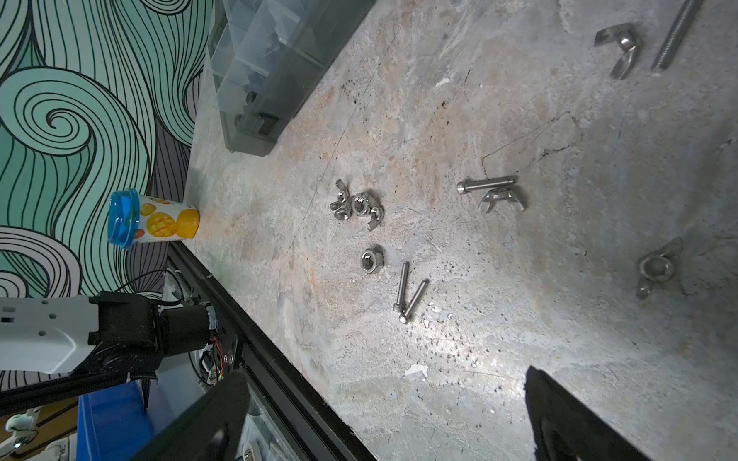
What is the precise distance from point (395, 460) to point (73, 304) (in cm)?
39.2

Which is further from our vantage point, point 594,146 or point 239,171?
point 239,171

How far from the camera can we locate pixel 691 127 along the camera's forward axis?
0.399ft

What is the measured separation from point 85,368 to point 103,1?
1.905ft

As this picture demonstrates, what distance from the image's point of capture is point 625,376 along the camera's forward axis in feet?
0.435

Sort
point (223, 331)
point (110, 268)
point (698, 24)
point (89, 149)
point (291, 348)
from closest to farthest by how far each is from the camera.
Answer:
1. point (698, 24)
2. point (291, 348)
3. point (223, 331)
4. point (89, 149)
5. point (110, 268)

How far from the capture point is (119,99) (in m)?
0.556

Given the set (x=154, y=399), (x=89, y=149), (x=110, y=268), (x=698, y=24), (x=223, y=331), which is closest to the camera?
(x=698, y=24)

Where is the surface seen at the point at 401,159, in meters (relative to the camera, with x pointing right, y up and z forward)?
(0.028, 0.056, 0.232)

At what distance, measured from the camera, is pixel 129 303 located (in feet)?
1.236

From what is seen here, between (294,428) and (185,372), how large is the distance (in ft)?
1.164

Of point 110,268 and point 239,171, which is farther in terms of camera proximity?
point 110,268

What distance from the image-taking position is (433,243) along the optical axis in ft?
0.679

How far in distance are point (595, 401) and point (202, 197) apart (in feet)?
2.014

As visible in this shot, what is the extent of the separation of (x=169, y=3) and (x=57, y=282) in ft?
1.822

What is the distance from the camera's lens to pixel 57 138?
1.699ft

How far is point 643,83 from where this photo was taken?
0.133 meters

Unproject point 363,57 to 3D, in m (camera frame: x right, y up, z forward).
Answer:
(-0.004, 0.156, 0.269)

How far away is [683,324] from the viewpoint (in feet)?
0.396

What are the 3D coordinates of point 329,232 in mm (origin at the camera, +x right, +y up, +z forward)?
(-39, -1, 288)

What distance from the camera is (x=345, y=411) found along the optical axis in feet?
0.843

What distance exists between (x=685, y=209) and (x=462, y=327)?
12.6 cm
